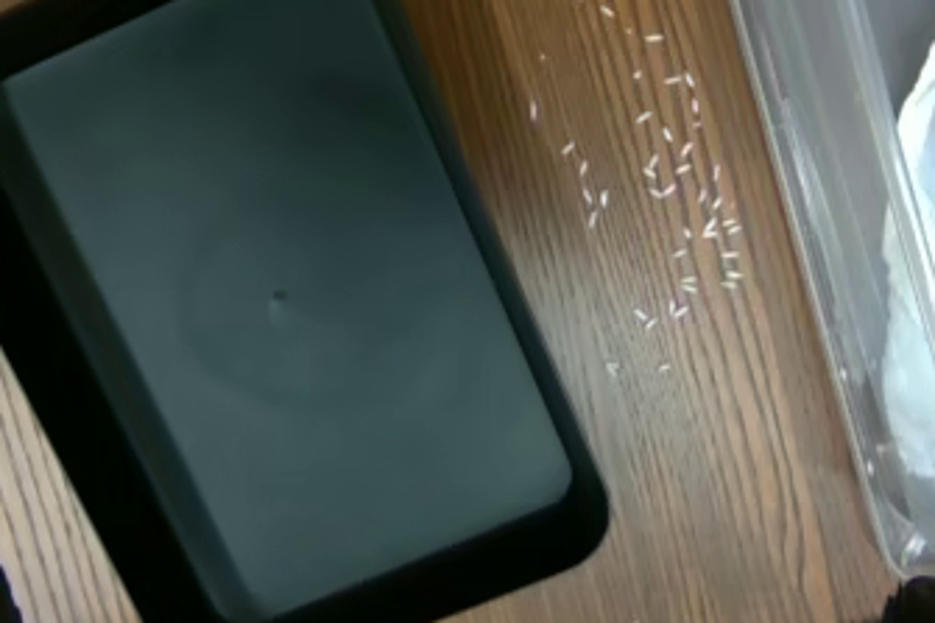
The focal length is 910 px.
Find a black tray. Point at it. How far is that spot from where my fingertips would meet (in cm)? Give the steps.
Where the fingertips would meet: at (446, 615), depth ≈ 9.5 cm
Black tray: at (177, 138), depth ≈ 36.4 cm
Forward = object depth − fingertip depth = 36.4 − 9.5 = 26.9 cm
Right of the fingertips ≈ -11.1 cm
Down from the fingertips ≈ -9.6 cm
Straight-line distance = √(forward² + right² + down²) = √(26.9² + (-11.1)² + (-9.6)²) = 30.6 cm
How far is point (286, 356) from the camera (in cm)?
37.7
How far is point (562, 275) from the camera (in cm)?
37.1
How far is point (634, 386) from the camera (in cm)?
37.7
